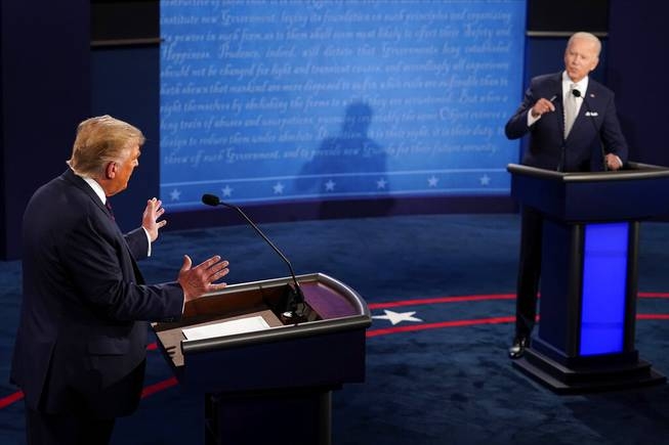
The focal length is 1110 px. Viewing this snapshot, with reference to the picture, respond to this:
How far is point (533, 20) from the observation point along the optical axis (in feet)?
31.4

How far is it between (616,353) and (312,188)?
14.4 ft

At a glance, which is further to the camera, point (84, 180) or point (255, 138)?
point (255, 138)

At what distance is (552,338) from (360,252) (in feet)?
9.58

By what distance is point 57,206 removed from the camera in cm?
313

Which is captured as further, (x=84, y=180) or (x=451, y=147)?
(x=451, y=147)

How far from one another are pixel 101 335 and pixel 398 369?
2.81m

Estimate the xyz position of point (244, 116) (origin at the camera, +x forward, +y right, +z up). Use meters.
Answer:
(9.20, -0.75, 0.89)

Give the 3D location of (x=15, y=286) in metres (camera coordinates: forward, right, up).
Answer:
(7.33, -2.11, -0.43)

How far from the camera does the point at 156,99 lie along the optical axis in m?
8.56

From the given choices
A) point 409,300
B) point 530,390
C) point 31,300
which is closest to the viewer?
point 31,300

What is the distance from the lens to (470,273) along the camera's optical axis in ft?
25.9

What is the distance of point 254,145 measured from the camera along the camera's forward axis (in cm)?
930

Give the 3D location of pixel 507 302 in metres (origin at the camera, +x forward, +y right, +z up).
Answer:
(7.16, 1.12, -0.52)

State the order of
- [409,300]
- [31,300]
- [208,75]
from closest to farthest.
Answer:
1. [31,300]
2. [409,300]
3. [208,75]

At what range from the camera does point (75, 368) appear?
3170 millimetres

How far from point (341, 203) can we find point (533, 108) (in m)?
4.22

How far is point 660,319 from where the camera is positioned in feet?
22.3

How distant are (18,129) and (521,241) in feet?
12.6

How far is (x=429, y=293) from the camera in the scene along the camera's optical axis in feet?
24.1

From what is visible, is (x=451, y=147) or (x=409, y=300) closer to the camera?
(x=409, y=300)

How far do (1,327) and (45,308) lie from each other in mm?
3432

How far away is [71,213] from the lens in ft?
10.2
